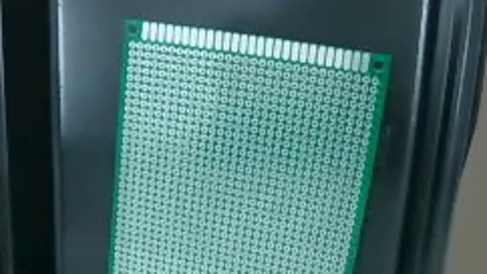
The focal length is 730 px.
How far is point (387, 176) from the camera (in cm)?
20.3
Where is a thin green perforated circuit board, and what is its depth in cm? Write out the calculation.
Pixel: (248, 133)
Edges: (115, 194), (359, 233)
Size in pixels = √((359 − 115)² + (233 − 194)²) = 247 px
Real size ≈ 7.8 cm
Distance = focal length × real size / size in pixels = 730 × 7.8 / 247 = 23.1 cm
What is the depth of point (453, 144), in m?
0.17
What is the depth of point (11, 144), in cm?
21.4
